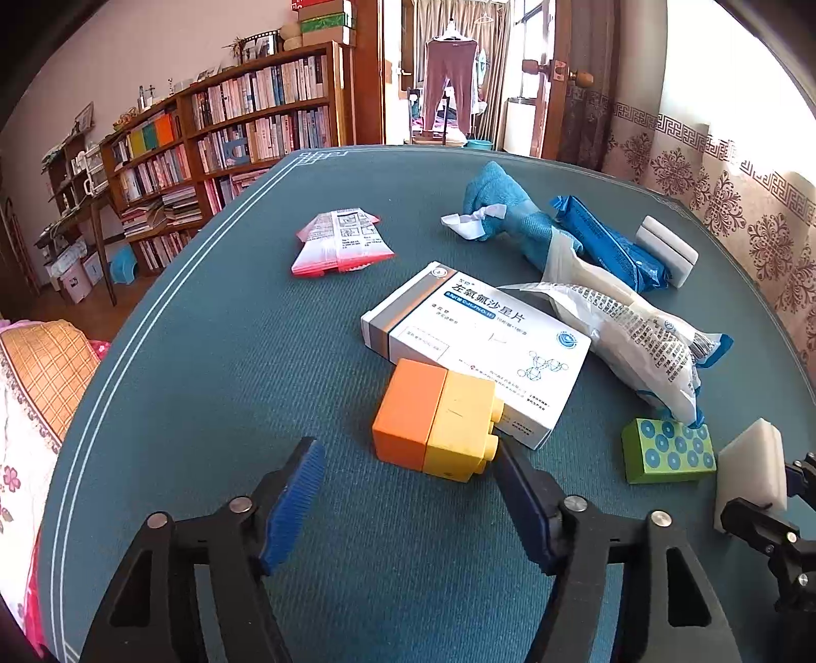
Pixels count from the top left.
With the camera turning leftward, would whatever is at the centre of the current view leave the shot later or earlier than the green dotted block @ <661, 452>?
later
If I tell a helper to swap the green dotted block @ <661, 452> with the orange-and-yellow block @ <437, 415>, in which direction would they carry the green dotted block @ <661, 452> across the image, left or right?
left
